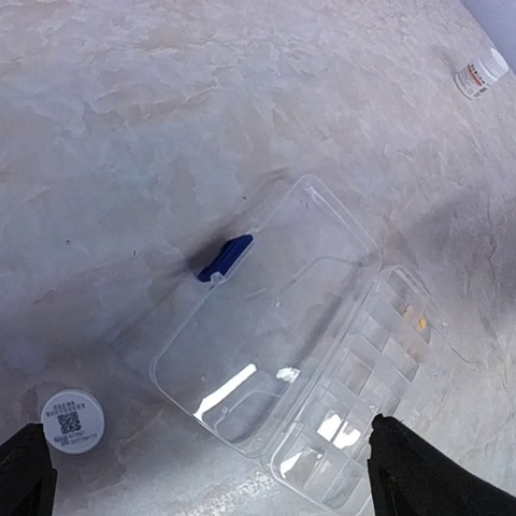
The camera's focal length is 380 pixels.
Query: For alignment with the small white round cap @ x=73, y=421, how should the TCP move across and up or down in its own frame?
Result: left 2.1 in; down 1.1 in
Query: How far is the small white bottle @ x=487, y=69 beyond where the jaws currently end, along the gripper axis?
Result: ~10.5 in
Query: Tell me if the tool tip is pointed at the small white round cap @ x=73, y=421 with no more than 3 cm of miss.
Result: no
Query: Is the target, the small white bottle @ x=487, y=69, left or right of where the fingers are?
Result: right
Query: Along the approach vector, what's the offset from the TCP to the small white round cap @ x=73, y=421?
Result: ~1.2 in
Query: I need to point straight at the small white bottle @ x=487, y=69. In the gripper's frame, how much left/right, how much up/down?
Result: right 11.2 in; up 5.4 in
